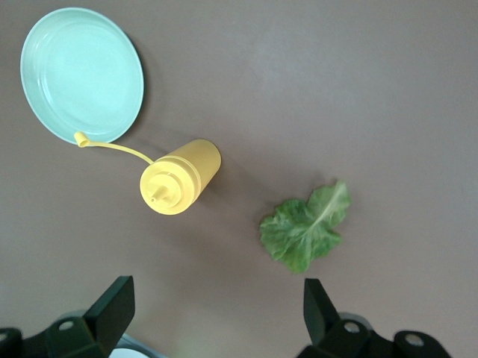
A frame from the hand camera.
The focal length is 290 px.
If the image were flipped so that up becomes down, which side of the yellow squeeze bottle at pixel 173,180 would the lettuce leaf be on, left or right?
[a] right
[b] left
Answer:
a
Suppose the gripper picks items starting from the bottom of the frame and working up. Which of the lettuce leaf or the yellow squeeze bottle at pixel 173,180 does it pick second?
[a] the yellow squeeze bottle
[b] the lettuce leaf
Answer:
a
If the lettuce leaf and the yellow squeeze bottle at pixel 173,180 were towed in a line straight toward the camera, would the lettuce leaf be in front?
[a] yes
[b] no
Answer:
b
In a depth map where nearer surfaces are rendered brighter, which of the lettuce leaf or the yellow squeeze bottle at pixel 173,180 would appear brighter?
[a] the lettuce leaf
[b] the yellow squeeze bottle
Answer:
b
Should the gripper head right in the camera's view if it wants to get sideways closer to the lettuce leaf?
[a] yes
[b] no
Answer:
a
